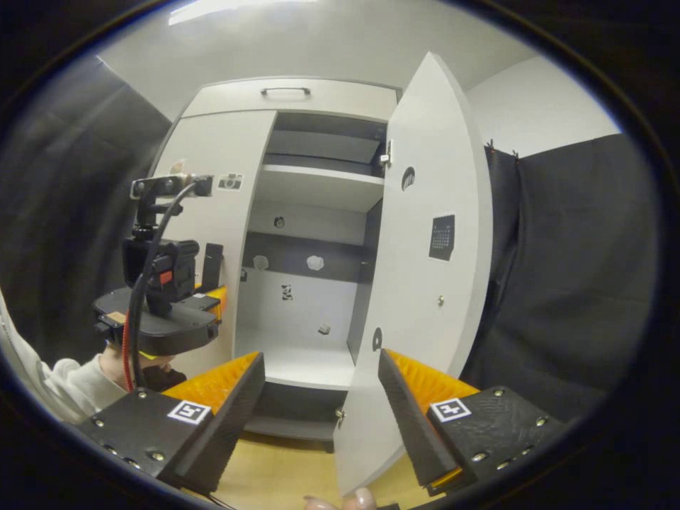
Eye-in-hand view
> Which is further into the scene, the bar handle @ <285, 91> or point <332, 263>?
Point <332, 263> is deeper.
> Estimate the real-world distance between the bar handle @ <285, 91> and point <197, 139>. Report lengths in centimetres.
Around 23.2 centimetres.
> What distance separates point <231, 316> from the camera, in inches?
13.2 inches, roughly.
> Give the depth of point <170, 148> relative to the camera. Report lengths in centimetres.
It's about 33.4 centimetres away.
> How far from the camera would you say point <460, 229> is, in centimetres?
Around 14.9 centimetres.
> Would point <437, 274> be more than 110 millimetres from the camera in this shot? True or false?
True
